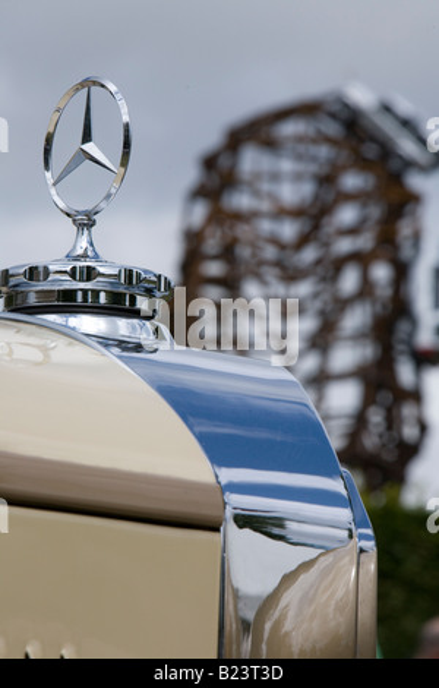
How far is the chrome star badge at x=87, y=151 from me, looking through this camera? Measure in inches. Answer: Roughly 34.7 inches
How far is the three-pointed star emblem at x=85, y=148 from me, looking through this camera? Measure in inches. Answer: Roughly 34.8 inches
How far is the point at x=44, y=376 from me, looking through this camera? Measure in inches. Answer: Roughly 29.3 inches
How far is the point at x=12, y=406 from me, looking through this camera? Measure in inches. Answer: Roughly 28.3 inches
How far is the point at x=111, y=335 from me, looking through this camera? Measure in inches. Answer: Roughly 32.2 inches
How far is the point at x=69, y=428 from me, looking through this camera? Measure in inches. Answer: Roughly 28.4 inches
